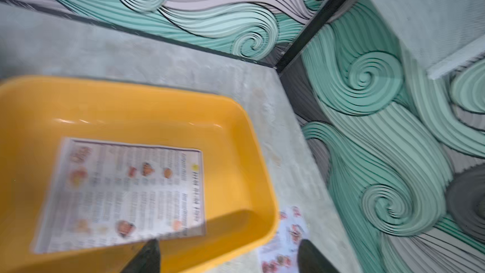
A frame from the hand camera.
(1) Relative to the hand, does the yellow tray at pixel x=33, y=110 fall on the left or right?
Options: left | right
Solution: left
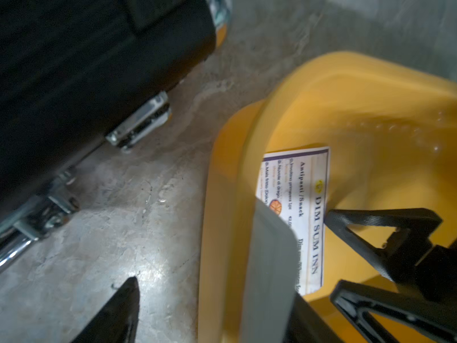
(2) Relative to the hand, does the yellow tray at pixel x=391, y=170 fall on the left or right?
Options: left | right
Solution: right
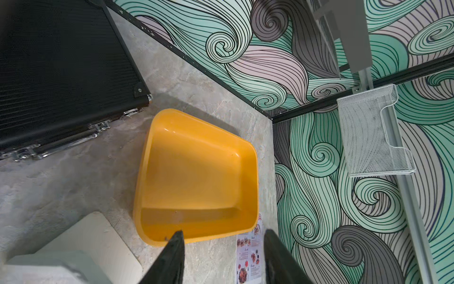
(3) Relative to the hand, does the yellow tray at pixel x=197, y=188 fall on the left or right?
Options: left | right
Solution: left
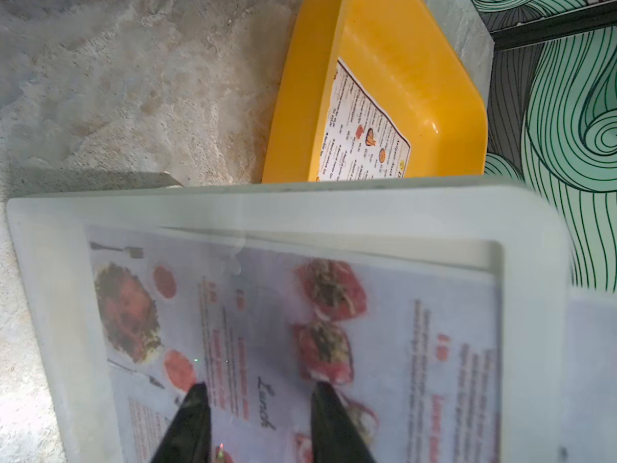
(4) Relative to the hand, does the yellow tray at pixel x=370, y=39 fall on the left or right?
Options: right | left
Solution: right
